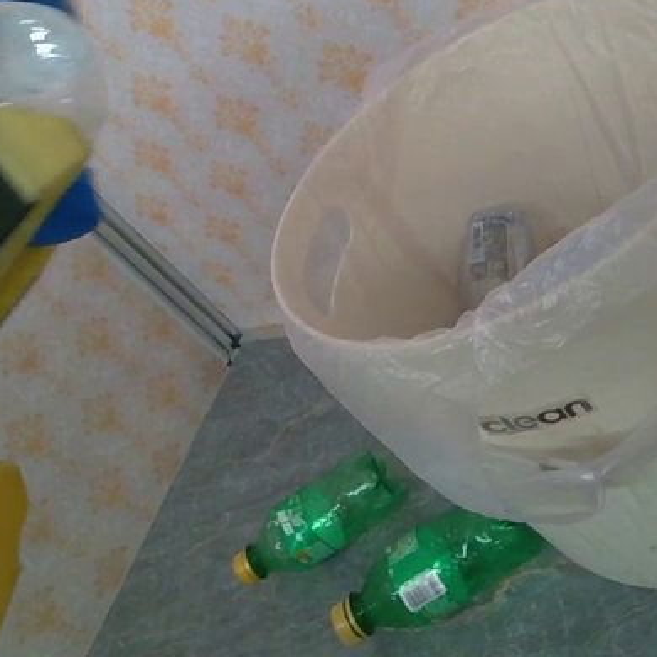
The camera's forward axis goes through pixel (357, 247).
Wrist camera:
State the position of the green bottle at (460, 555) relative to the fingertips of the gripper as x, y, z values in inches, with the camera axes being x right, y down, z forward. (2.9, 7.2, 14.6)
